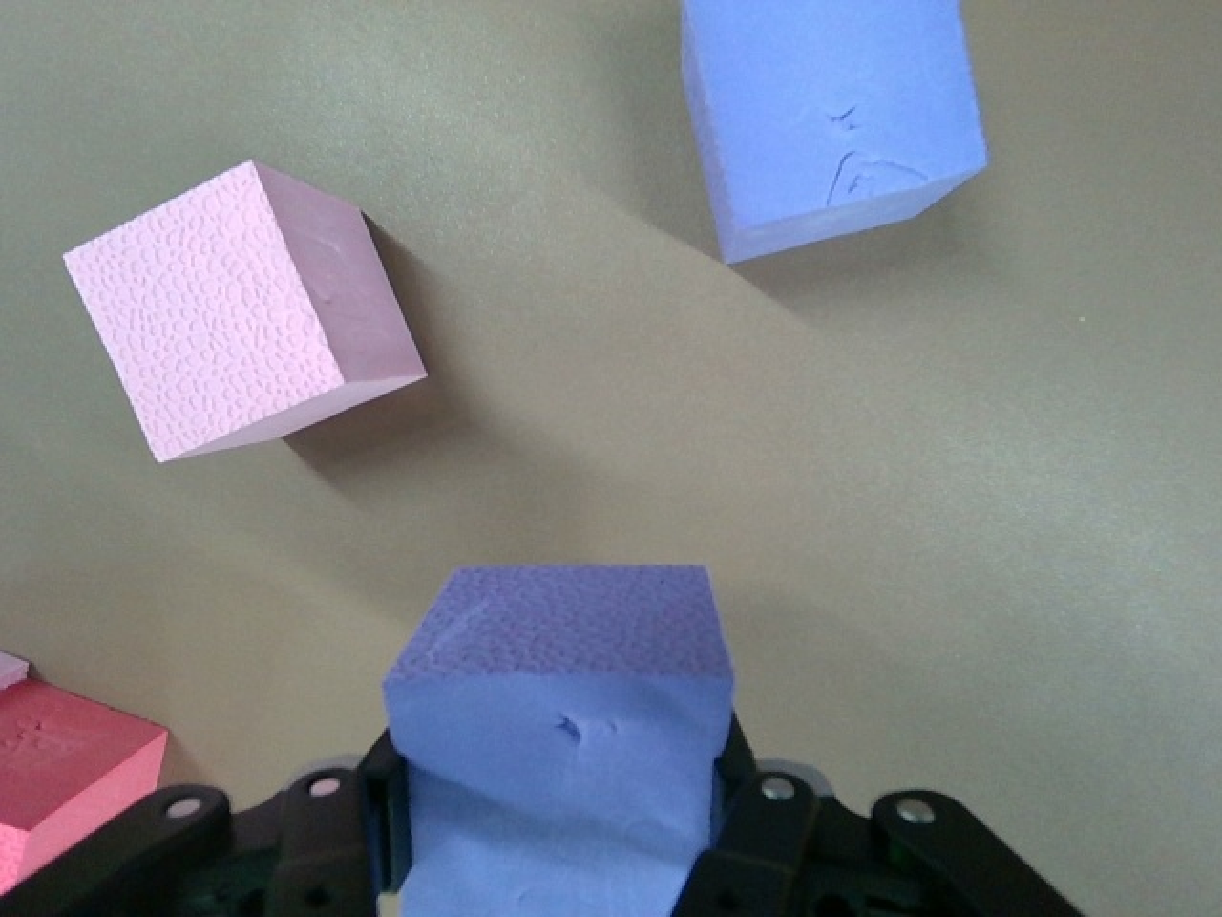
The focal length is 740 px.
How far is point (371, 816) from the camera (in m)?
0.116
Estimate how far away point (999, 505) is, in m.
0.239
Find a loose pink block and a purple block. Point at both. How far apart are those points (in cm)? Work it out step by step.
Loose pink block: pixel (239, 304), depth: about 19.0 cm
Purple block: pixel (560, 696), depth: about 12.5 cm
Gap in the image plane: about 12.0 cm
Depth gap = 19.0 - 12.5 = 6.5 cm
Distance = sqrt(gap in the image plane^2 + depth gap^2) = sqrt(12.0^2 + 6.5^2) = 13.6 cm
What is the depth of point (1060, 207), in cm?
22.5
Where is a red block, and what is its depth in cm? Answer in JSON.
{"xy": [60, 772], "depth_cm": 24.7}
